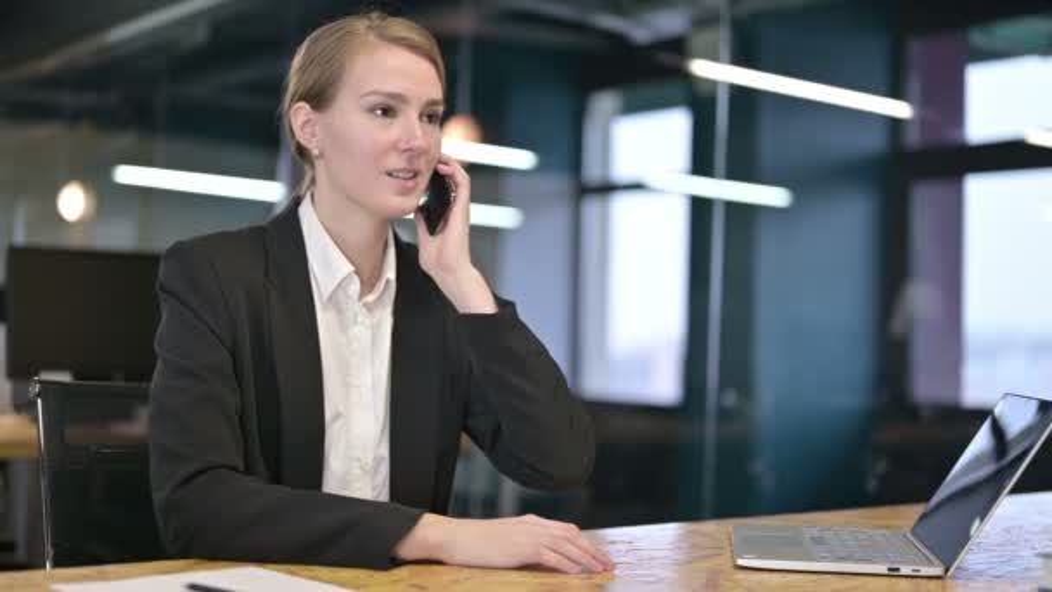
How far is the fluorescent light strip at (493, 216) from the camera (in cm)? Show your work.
Edge pixels: (470, 214), (523, 219)
Real size ≈ 21.9 cm
Size in the image = √((523 − 470)² + (219 − 214)²) = 53 px
Focal length ≈ 1460 px
Distance = focal length × real size / size in the image = 1460 × 21.9 / 53 = 603.3 cm
